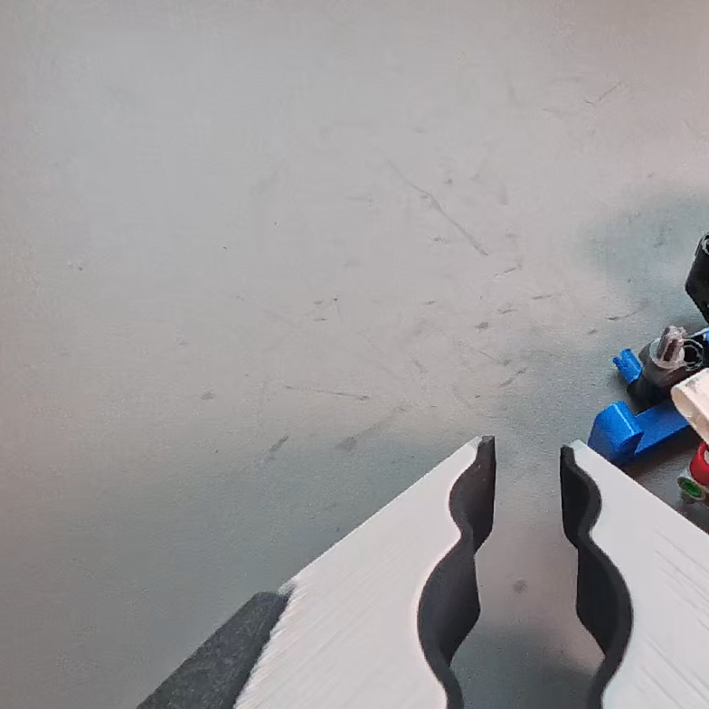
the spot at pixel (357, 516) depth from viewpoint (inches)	6.5
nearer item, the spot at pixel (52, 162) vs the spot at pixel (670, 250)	spot at pixel (670, 250)
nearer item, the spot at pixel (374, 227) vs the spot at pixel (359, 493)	spot at pixel (359, 493)
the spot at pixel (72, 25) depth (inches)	9.9
